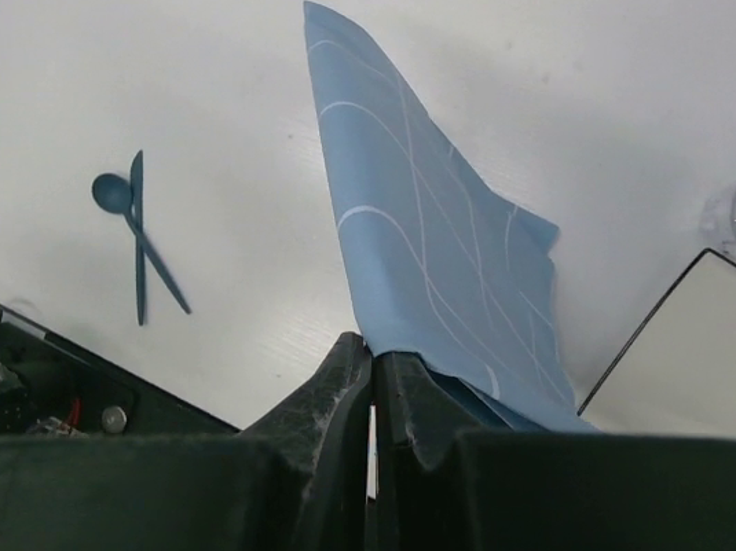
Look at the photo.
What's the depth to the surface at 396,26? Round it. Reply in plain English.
The camera is separated from the surface at 396,26 by 52 centimetres.
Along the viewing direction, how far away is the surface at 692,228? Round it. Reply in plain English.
In this image, the depth of the surface at 692,228 is roughly 46 centimetres.
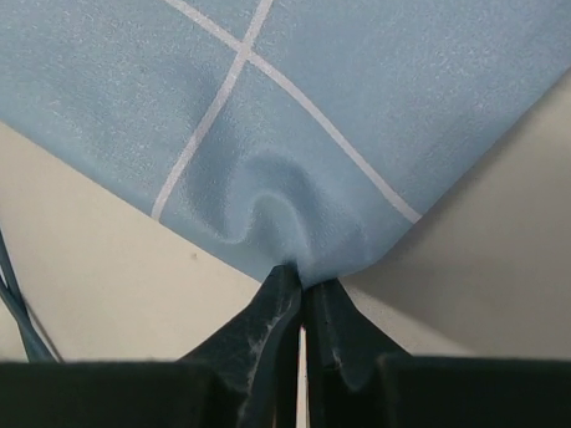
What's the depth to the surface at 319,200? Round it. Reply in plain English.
The camera is separated from the surface at 319,200 by 13 centimetres.
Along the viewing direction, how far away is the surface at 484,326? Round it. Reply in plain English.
In this image, the depth of the surface at 484,326 is roughly 13 centimetres.
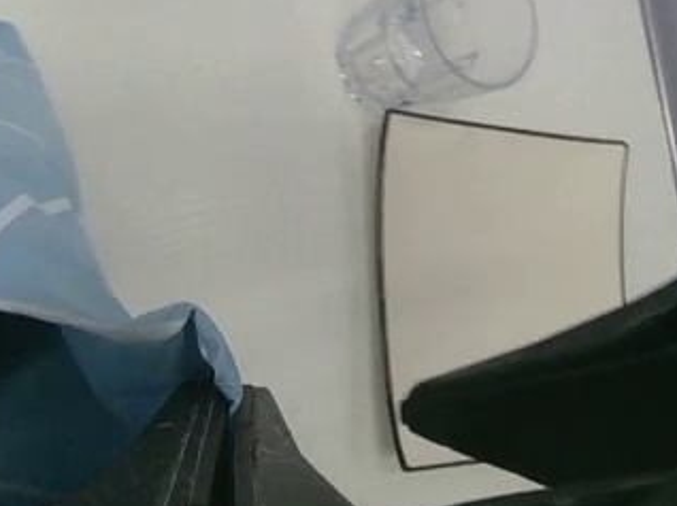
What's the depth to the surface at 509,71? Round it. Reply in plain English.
The camera is separated from the surface at 509,71 by 47 centimetres.
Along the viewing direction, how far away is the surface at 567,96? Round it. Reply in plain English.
In this image, the depth of the surface at 567,96 is roughly 62 centimetres.
